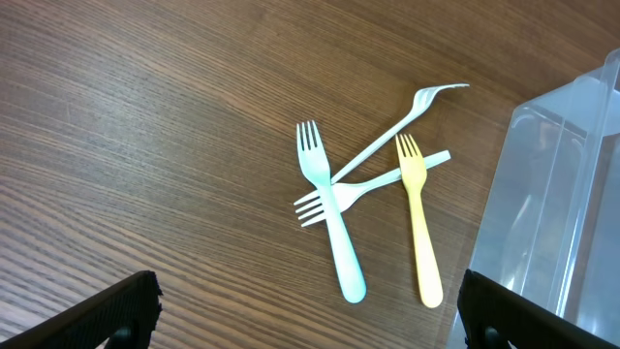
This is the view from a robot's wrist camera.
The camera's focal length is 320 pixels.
If the robot picked up the long white fork @ (382, 141), which way would it have to carry it in the image to reach the yellow fork @ (418, 223), down or up?
=> Down.
If the yellow fork @ (418, 223) were moved to the right, would it end up farther from the gripper? (yes/no)
=> Yes.
Is the short white fork @ (373, 184) left of the robot's gripper in this frame? (yes/no)
=> No.
On which side of the long white fork @ (382, 141) do the gripper's jaws appear in the photo, left or right?
=> Left.
Would advancing the gripper 2.9 inches along its pointing direction carry the fingertips beyond the point level with the short white fork @ (373, 184)? (yes/no)
=> No.
If the gripper's fingertips can go 3 inches, is the pale blue fork @ (333, 228) close enough to reach in a straight line? (yes/no)
=> No.
Along the gripper's pointing axis, does a displacement of 10 inches bring the fingertips beyond the plane level with the yellow fork @ (418, 223)? (yes/no)
=> Yes.
